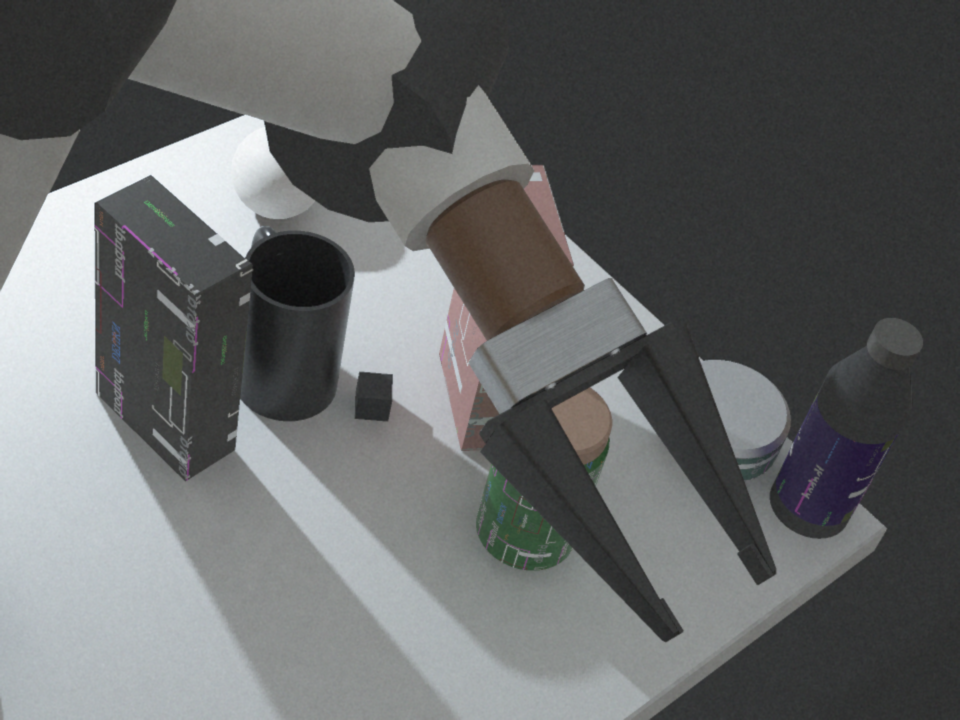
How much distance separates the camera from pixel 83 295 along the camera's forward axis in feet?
3.713

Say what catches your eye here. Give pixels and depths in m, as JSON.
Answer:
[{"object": "mug", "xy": [292, 336], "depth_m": 1.027}, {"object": "cube", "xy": [373, 396], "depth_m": 1.087}]

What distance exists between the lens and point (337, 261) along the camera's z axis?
3.467ft

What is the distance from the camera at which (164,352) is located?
0.978 meters

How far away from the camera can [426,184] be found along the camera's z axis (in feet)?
2.346

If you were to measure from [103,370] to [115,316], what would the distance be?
6.2 centimetres

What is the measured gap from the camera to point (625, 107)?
8.993 feet

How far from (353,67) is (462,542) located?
17.68 inches

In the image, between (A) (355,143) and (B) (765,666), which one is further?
(B) (765,666)

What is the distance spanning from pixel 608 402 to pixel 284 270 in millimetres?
242

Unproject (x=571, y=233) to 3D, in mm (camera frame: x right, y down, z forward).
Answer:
(138, -191, 2521)

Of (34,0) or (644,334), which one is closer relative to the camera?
(34,0)

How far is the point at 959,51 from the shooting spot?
3006 mm

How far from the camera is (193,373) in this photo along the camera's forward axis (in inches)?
38.09

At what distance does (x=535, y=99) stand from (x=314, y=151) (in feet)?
6.615

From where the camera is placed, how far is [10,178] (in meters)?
0.598

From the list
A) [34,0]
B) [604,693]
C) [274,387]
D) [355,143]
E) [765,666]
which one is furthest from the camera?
[765,666]

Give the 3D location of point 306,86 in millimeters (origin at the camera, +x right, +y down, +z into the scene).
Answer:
(-68, -107, 650)
